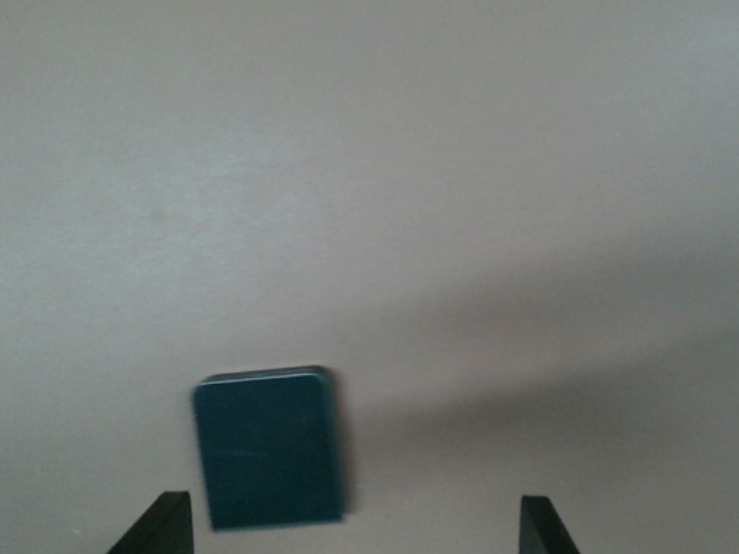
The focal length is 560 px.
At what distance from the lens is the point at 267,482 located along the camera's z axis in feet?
0.96

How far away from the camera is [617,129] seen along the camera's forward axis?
0.28m

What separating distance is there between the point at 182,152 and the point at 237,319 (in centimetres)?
9.2

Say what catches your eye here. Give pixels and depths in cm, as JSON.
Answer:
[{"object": "phone", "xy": [269, 449], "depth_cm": 29.1}]

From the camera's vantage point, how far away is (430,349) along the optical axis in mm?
294

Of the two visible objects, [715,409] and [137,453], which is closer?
[715,409]

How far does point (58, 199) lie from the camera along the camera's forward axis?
0.30 meters

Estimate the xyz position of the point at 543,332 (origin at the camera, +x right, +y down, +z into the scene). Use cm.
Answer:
(9.2, 2.9, 28.9)

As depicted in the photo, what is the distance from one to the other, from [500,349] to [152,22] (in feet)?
0.81

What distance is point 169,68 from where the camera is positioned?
29.7 cm

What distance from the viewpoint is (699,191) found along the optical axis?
28.0 cm

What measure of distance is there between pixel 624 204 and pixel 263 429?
0.723ft

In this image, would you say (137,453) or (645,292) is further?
(137,453)

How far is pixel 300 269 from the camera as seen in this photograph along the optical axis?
0.30m

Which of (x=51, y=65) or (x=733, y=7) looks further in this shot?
(x=51, y=65)

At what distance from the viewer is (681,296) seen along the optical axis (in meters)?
0.28

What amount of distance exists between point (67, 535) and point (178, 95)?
25.1 cm

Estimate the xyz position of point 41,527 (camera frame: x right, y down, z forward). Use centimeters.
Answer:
(-18.5, 14.2, 31.5)
